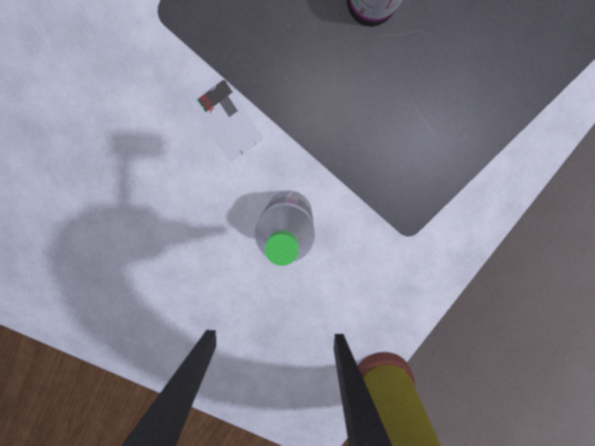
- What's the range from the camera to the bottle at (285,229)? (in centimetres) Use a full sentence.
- The distance between the lens and the bottle at (285,229) is 26.6 cm.
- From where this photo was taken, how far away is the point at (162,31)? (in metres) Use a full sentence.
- The distance from the camera to the point at (162,31) is 0.338 m.
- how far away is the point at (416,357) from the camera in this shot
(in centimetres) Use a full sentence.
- The range from the camera to the point at (416,357) is 71.9 cm.
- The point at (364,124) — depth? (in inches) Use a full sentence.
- The point at (364,124) is at a depth of 14.2 in.
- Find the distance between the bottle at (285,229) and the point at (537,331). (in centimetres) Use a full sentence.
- distance from the bottle at (285,229) to the point at (537,331) is roughly 50.9 cm
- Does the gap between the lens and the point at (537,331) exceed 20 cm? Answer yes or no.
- Yes
